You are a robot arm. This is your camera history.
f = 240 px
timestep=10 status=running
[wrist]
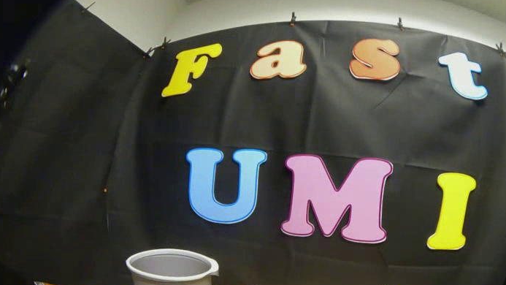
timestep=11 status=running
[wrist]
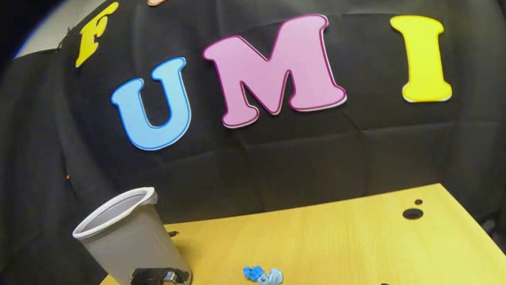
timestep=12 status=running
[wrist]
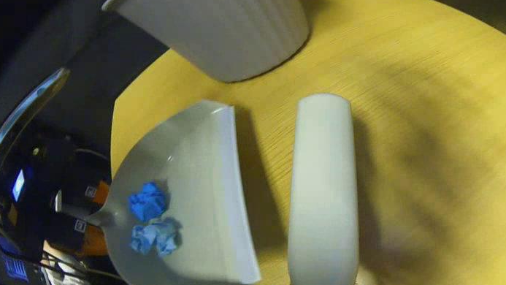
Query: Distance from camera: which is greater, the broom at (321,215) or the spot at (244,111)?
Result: spot at (244,111)
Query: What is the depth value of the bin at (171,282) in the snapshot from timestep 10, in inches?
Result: 14.0
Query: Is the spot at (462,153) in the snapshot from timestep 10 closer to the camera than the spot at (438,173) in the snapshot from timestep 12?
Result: Nope.
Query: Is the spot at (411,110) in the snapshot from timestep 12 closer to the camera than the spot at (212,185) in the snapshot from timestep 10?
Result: Yep.
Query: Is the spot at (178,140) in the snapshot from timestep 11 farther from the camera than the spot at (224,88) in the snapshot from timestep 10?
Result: Nope.
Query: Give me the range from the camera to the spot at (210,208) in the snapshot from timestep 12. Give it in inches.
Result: 8.9
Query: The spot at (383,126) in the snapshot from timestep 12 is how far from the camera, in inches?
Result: 6.8
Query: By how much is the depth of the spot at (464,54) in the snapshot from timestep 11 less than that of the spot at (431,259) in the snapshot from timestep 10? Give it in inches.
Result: 3.0
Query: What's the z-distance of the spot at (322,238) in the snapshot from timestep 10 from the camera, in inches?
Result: 26.0
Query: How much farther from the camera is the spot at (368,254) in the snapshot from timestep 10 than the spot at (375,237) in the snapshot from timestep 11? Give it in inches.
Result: 7.5
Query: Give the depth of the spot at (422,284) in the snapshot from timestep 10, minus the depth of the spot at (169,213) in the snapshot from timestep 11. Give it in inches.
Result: -14.3
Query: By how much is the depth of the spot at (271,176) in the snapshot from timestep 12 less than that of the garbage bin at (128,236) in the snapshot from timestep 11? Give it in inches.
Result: 6.0
